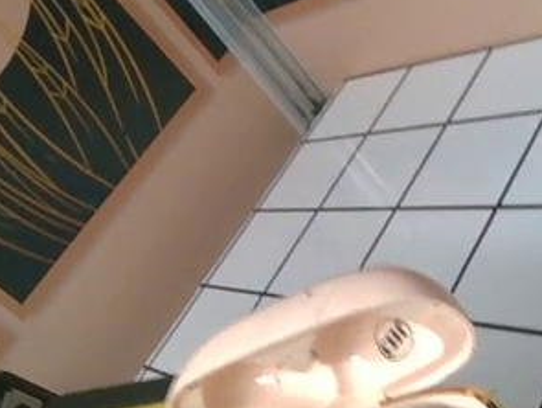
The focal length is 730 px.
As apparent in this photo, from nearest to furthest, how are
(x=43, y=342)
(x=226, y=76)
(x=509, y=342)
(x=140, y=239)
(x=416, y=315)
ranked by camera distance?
(x=416, y=315) < (x=509, y=342) < (x=43, y=342) < (x=140, y=239) < (x=226, y=76)

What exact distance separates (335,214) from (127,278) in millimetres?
244

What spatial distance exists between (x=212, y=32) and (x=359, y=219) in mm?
330

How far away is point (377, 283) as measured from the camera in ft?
0.346

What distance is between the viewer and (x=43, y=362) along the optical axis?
2.333 ft

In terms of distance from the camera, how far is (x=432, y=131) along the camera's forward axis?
0.662m

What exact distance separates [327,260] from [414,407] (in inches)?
20.35

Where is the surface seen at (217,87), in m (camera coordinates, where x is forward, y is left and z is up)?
(0.851, 0.062, 0.135)

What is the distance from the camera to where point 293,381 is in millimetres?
114

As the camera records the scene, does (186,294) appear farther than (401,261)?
Yes

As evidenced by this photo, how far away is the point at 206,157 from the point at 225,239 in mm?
112

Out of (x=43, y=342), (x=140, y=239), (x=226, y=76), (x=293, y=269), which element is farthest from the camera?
(x=226, y=76)

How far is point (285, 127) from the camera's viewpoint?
907 millimetres

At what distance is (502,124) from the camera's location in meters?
0.603

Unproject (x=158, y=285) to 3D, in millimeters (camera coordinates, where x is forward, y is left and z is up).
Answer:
(788, 123, -90)

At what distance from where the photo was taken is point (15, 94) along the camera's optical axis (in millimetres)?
710

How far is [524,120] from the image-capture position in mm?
586

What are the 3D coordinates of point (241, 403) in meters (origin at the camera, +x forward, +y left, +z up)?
(0.116, 0.005, -0.032)

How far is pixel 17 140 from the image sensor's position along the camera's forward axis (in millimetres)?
710

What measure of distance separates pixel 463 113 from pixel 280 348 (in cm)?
57.6

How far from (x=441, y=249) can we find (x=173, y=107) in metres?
0.386

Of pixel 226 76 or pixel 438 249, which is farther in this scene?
pixel 226 76

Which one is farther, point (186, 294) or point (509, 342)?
point (186, 294)
